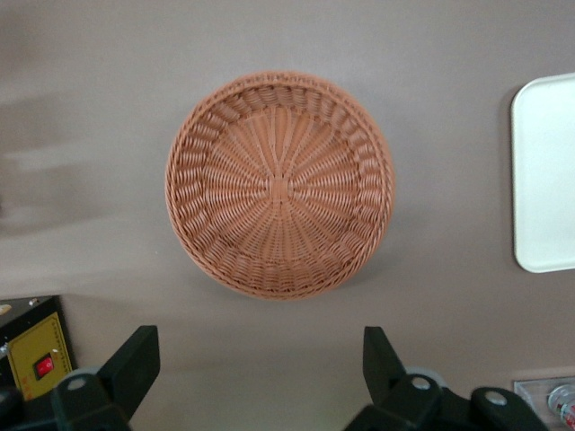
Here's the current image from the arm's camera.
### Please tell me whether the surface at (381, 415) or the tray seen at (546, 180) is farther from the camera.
the tray seen at (546, 180)

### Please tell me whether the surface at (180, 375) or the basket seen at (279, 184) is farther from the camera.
the surface at (180, 375)

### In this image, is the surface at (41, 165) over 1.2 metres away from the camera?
no

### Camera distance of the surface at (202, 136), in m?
0.456 metres

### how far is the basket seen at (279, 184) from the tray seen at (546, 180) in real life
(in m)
0.369 metres

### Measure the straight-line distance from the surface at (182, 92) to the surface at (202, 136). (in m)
0.078 metres

